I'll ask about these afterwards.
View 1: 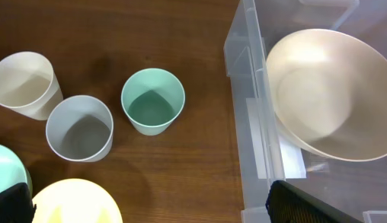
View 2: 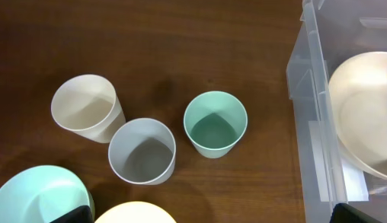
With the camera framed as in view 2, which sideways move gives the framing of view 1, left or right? Right
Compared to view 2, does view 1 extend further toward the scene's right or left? Right
